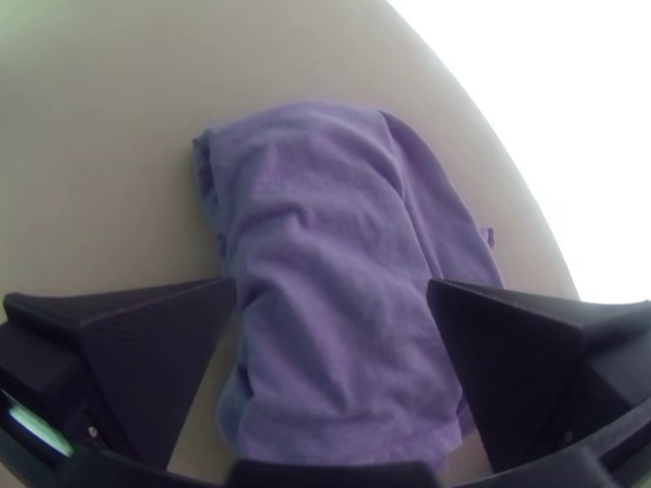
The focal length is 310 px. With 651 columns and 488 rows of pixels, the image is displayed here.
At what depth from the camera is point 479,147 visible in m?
0.30

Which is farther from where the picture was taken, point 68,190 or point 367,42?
point 367,42

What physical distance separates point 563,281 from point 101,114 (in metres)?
0.51

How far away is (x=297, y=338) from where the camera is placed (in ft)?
0.47

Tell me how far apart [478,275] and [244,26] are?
301 mm

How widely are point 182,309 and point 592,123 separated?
1.593 ft

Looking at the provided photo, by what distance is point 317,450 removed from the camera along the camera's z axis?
0.12m

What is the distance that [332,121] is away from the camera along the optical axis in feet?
0.61

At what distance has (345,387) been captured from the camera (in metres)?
0.14

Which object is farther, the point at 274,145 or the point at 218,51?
the point at 218,51

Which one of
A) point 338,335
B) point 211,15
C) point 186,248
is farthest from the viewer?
point 211,15

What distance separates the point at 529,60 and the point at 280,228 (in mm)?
417

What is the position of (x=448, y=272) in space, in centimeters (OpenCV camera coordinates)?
(8.2, 2.0, 19.6)

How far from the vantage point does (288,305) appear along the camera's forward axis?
143 mm

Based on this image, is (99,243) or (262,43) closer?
(99,243)

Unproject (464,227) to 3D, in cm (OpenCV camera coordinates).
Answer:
(9.9, -1.0, 20.8)

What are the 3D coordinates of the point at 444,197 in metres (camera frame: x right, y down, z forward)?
(0.087, -0.033, 0.213)

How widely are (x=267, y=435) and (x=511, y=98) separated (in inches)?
18.85

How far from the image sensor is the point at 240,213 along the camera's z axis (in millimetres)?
156

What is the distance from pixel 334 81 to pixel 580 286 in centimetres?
41.0

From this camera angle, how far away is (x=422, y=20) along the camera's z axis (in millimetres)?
347

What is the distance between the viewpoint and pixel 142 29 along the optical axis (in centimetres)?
20.4

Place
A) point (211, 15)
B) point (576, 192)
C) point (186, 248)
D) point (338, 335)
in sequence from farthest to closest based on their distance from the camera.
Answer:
point (576, 192), point (211, 15), point (186, 248), point (338, 335)
